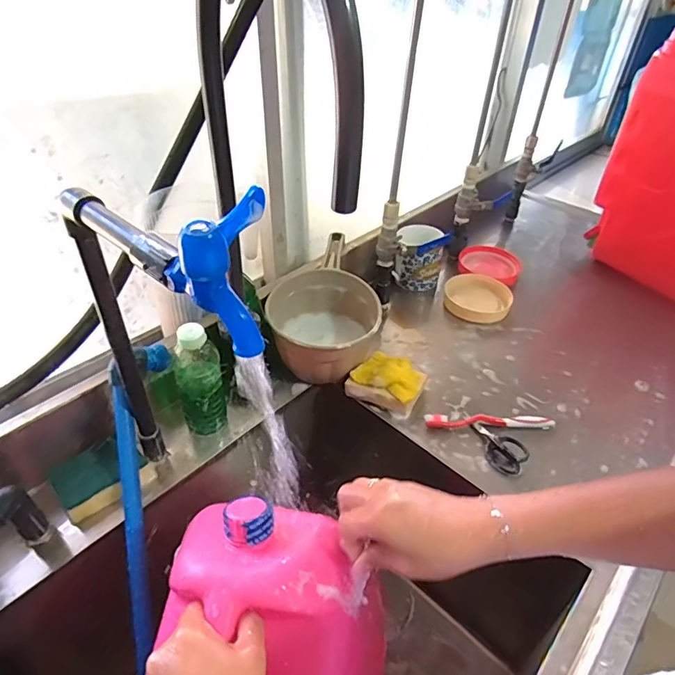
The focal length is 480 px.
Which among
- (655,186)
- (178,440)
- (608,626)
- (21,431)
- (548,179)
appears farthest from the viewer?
(548,179)

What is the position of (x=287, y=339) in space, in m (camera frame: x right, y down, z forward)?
(-0.070, 0.002, 0.664)

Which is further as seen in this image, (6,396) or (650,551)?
(6,396)

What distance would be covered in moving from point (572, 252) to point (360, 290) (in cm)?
69.2

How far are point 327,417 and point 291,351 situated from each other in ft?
0.761

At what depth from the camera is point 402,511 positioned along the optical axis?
37.9cm

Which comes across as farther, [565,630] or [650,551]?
[565,630]

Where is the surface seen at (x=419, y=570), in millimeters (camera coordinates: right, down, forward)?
(63, 179, 369)

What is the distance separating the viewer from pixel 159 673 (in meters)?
0.318

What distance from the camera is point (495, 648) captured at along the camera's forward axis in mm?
764

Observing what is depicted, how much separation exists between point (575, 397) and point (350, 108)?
609 millimetres

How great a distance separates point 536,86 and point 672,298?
63.7 centimetres

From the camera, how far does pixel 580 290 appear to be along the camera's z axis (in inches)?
37.72

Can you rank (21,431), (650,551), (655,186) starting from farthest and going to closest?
1. (655,186)
2. (21,431)
3. (650,551)

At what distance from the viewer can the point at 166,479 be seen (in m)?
0.644

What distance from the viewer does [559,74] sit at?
1480 mm

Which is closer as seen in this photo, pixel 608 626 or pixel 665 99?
pixel 608 626

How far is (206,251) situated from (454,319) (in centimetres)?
65.7

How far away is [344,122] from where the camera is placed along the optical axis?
0.325m

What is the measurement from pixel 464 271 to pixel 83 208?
0.736m

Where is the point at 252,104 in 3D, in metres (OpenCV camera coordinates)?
(-0.123, -0.338, 0.697)

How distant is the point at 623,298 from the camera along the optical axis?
947mm

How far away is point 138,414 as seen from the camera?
0.576 meters
